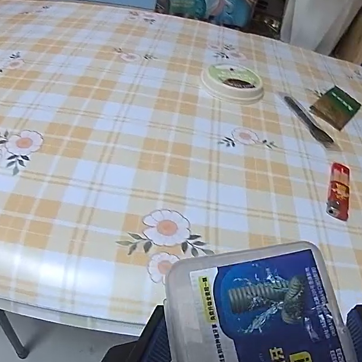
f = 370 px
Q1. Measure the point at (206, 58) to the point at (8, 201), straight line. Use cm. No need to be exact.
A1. 38 cm

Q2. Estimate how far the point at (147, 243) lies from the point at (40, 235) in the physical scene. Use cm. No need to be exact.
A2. 9 cm

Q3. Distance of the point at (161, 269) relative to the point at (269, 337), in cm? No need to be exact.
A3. 18 cm

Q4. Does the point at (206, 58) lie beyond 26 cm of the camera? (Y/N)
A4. Y

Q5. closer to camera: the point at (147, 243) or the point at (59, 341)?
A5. the point at (147, 243)

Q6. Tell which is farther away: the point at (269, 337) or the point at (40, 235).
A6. the point at (40, 235)

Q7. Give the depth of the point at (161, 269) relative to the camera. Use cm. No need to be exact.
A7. 27 cm

